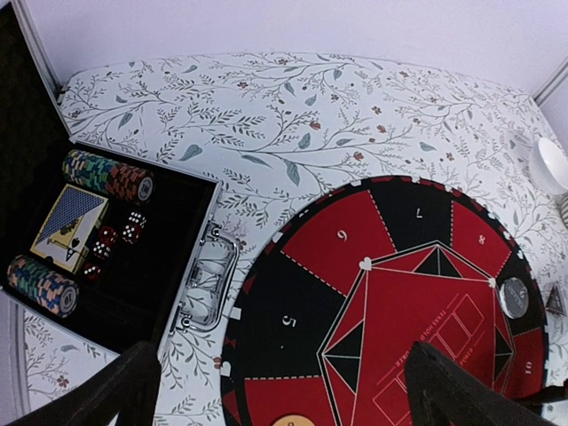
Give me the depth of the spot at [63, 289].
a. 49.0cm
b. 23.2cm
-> b
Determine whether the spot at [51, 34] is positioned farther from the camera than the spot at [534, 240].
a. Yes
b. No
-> b
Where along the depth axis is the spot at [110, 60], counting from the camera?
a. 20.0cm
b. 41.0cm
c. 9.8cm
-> b
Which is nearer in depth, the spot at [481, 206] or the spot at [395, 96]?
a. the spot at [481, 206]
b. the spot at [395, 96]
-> a
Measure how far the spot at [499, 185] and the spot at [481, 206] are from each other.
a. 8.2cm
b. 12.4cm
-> a
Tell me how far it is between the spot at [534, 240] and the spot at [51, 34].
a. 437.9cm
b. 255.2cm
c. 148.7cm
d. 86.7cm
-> d
